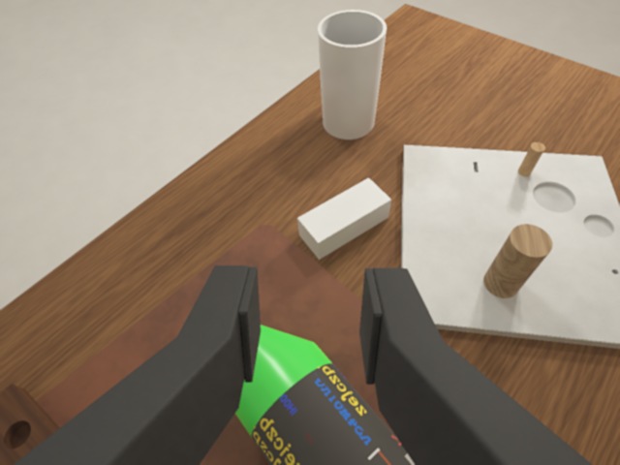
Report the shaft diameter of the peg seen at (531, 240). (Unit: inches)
1.1
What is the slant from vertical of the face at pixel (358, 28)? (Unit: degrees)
1
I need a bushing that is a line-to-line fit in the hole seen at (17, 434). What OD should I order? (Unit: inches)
0.7
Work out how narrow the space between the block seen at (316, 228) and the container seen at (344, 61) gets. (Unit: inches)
3.2
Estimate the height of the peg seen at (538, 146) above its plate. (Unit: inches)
1.3
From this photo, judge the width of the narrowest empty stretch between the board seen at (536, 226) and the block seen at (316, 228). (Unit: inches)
0.5
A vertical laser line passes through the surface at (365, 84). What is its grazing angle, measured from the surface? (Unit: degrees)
1
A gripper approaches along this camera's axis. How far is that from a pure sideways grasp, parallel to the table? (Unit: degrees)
55
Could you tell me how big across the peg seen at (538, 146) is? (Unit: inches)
0.5
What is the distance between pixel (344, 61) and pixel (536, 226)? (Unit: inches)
8.4
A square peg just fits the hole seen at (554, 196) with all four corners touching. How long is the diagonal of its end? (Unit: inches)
1.5
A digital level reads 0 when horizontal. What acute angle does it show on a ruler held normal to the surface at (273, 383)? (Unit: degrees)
80
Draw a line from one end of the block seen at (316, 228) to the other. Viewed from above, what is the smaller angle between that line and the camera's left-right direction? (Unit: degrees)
34
